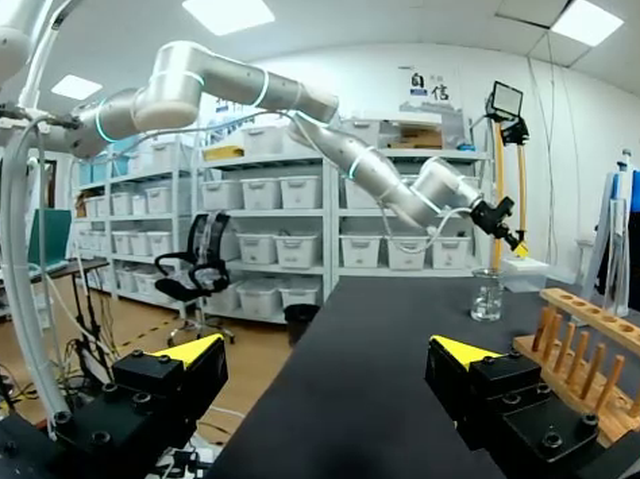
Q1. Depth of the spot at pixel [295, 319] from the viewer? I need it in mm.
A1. 1900

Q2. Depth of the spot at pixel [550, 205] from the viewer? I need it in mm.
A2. 1992

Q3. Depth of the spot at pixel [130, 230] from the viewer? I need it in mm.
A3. 2796

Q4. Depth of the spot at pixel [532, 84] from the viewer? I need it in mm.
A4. 1924

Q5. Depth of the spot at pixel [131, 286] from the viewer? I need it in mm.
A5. 2577

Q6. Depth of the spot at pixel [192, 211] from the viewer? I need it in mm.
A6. 2284

